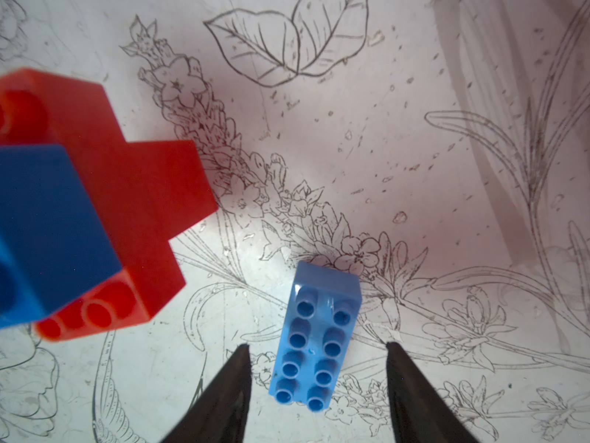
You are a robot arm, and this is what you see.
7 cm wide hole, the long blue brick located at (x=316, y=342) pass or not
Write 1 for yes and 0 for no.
1

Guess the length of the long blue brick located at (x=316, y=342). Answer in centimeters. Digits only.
6.4

